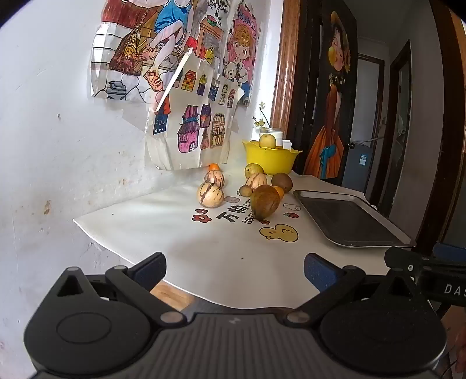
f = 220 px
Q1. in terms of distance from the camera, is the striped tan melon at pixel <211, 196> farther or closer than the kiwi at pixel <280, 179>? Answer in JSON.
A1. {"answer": "closer"}

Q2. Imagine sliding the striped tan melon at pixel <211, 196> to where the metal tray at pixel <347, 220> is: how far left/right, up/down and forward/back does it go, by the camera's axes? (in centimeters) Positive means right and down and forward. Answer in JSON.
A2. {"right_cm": 27.8, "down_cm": 4.8, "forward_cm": 5.1}

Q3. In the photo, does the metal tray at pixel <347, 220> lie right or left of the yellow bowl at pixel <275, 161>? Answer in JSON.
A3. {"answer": "right"}

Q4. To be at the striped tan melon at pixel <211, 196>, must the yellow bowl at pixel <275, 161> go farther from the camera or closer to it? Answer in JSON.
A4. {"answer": "closer"}

